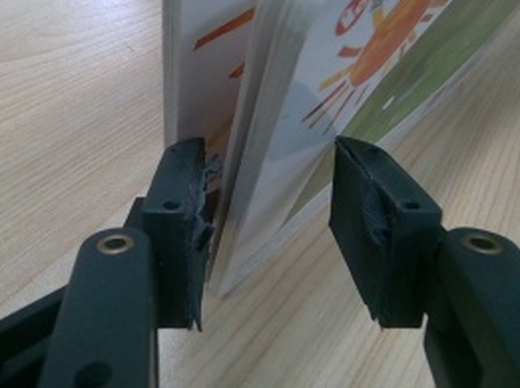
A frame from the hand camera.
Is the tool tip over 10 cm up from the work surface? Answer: no
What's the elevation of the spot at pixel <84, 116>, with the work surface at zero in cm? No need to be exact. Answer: Its height is 0 cm.
